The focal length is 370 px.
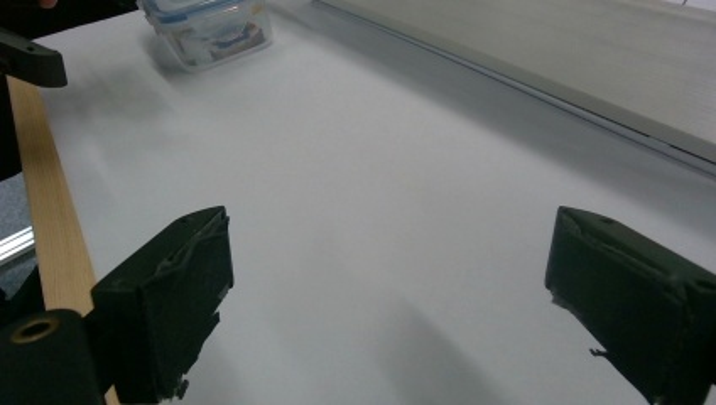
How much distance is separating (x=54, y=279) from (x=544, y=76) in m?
0.31

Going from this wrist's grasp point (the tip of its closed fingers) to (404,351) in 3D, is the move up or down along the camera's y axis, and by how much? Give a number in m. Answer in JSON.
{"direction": "down", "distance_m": 0.053}

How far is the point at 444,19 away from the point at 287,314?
10.32 inches

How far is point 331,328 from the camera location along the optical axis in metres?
0.16

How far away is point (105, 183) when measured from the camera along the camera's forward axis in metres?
0.23

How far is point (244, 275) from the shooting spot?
176 millimetres

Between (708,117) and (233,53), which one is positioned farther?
(233,53)

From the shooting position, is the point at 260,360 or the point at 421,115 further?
the point at 421,115

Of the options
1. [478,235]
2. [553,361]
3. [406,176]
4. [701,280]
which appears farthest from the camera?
[406,176]

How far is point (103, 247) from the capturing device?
7.72 inches

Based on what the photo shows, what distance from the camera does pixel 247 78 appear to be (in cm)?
29.5

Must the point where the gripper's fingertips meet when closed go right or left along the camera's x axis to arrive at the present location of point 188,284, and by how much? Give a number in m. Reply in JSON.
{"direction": "left", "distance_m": 0.042}

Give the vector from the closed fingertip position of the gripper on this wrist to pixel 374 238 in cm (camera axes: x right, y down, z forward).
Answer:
(-0.1, 1.2, 7.1)

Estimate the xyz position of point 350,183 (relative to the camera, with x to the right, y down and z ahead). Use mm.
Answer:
(-4, -11, 209)

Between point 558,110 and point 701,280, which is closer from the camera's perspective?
point 701,280

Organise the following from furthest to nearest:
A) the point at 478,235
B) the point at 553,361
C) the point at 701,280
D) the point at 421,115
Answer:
1. the point at 421,115
2. the point at 478,235
3. the point at 553,361
4. the point at 701,280

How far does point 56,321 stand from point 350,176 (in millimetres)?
163

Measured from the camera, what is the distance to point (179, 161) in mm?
236

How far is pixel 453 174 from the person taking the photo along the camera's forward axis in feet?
0.67

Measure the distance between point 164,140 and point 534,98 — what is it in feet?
0.82

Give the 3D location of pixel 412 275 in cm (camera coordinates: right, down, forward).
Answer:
(2.5, 3.4, 16.8)

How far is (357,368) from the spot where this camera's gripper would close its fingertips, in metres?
0.07

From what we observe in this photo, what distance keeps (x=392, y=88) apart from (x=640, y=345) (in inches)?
8.97

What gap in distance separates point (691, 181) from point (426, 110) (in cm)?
14.7

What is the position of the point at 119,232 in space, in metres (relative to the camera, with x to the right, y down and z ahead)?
(-0.132, 0.017, 0.202)

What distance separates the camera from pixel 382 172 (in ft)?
0.69

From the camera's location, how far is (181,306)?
70 millimetres
